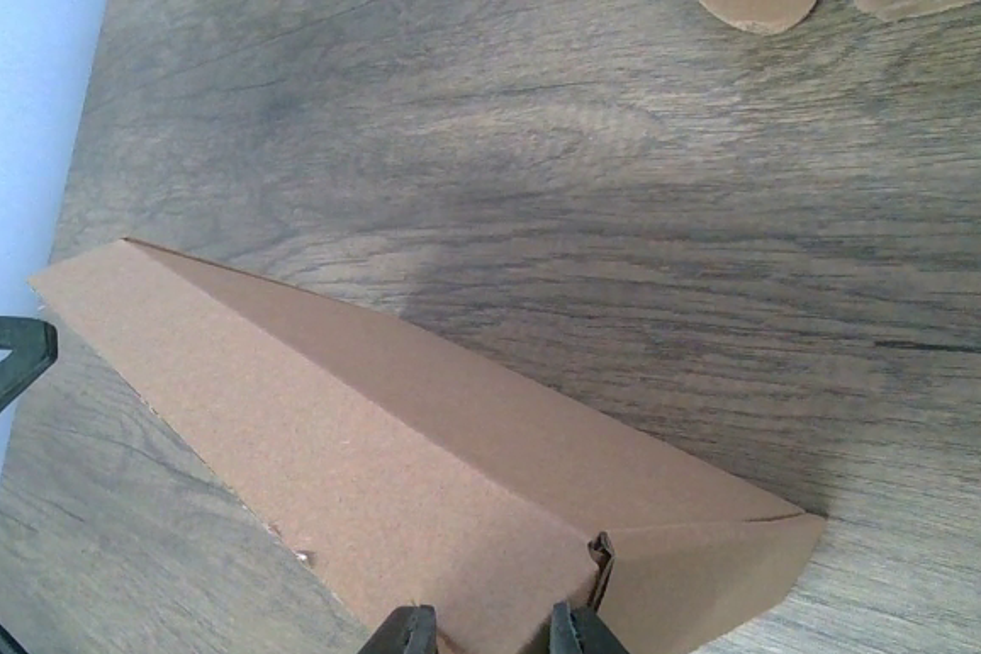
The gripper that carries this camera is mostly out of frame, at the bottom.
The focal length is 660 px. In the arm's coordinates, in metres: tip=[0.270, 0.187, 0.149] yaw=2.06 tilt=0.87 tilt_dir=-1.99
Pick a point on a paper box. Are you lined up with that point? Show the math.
Paper box: pixel (430, 476)
Where the gripper would land, going straight down: (493, 646)
Offset right in the picture ~ -0.015 m
Offset up in the picture ~ 0.026 m
Picture right, in the arm's axes = (cos(yaw), sin(yaw)) = (cos(2.06), sin(2.06)) = (-0.470, 0.883)
Picture up, in the arm's axes = (-sin(yaw), cos(yaw)) = (-0.883, -0.470)
Move = offset right * picture right + offset up * picture up = -0.015 * (-0.470, 0.883) + 0.026 * (-0.883, -0.470) = (-0.016, -0.025) m
Target = tip + move = (0.270, 0.187) + (-0.016, -0.025) = (0.254, 0.162) m
Distance to move = sqrt((-0.016)**2 + (-0.025)**2) = 0.030 m
Lined up (within 0.02 m)? 0.030 >= 0.02, so no
